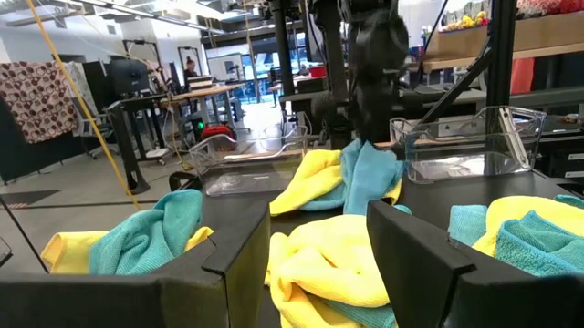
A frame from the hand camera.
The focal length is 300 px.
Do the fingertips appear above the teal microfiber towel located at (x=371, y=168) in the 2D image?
no
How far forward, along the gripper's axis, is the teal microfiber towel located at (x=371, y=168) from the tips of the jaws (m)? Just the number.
0.323
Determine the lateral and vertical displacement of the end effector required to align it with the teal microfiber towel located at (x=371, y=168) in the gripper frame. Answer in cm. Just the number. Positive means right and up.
(10.5, -9.8)
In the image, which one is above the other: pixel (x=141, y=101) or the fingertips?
pixel (x=141, y=101)
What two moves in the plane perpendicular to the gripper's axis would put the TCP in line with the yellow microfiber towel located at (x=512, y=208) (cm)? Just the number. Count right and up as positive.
(24.0, -10.4)
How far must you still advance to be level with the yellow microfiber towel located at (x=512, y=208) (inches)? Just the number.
8.1
